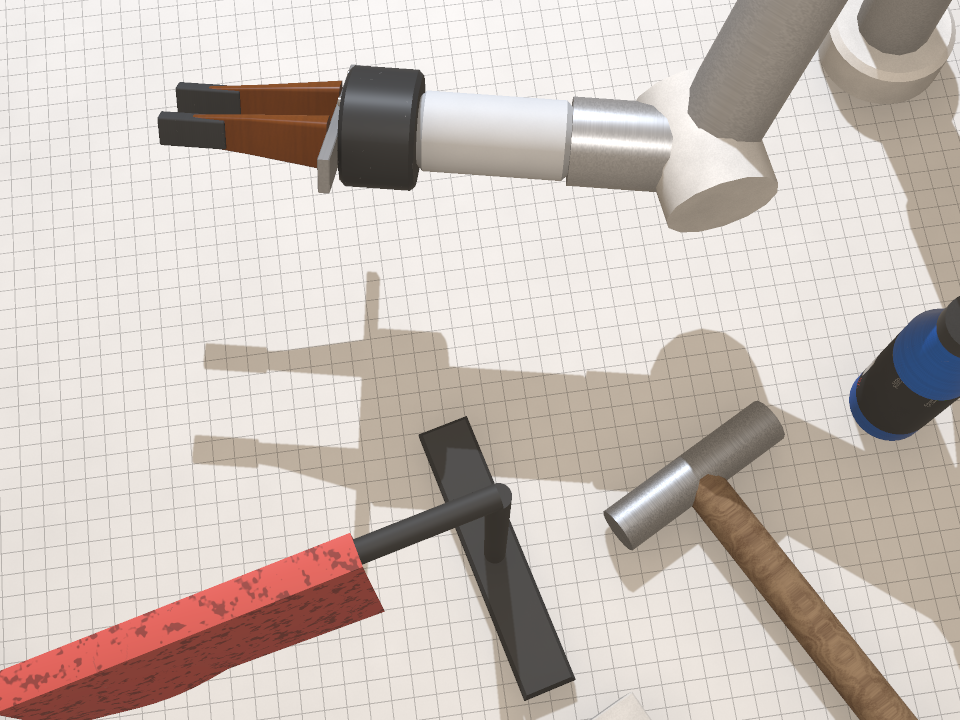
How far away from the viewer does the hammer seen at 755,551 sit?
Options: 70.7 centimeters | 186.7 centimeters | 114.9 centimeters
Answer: 70.7 centimeters
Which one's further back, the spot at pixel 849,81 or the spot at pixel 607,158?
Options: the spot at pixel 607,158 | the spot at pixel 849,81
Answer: the spot at pixel 849,81
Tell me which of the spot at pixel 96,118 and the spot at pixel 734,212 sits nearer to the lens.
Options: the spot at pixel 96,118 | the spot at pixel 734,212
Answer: the spot at pixel 734,212
